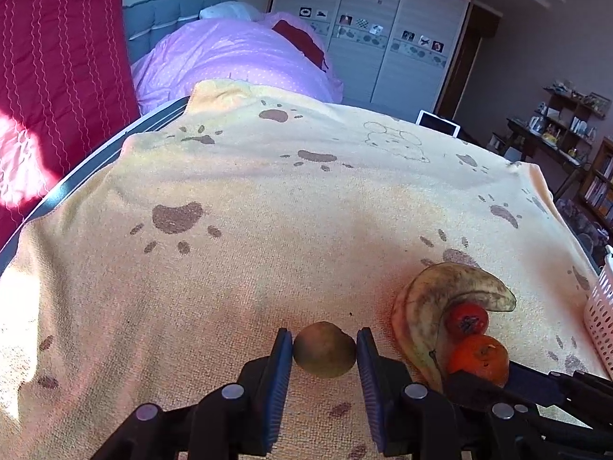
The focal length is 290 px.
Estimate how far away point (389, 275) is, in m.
0.205
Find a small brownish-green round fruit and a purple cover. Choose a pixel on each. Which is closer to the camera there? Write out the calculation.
Small brownish-green round fruit: at (322, 350), depth ≈ 12.0 cm
Purple cover: at (238, 49), depth ≈ 85.6 cm
Depths: 12.0 < 85.6
Answer: small brownish-green round fruit
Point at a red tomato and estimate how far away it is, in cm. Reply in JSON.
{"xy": [467, 318], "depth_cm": 16.1}
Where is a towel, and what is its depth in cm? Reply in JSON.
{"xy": [270, 209], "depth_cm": 22.3}
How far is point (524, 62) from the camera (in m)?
2.497
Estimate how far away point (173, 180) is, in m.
0.225
